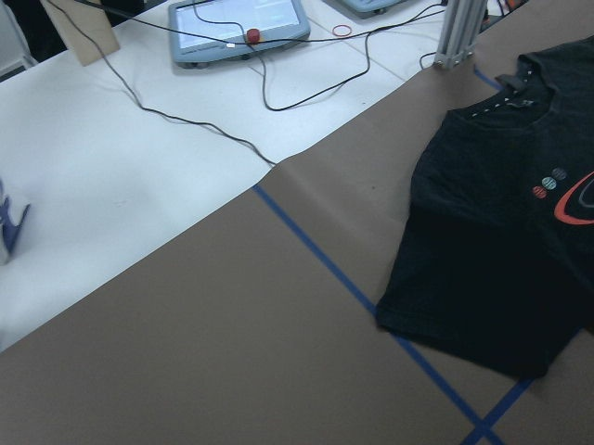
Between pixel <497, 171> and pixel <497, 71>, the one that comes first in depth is pixel <497, 171>.
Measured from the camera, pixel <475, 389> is 44.4 cm away.
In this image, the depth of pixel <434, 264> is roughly 51.9 cm.
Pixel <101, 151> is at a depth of 81.1 cm.
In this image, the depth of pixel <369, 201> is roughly 57.9 cm.
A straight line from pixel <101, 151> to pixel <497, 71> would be 70.9 cm long.
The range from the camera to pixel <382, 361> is 46.7 cm.
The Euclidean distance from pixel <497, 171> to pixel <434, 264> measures 17.2 cm.
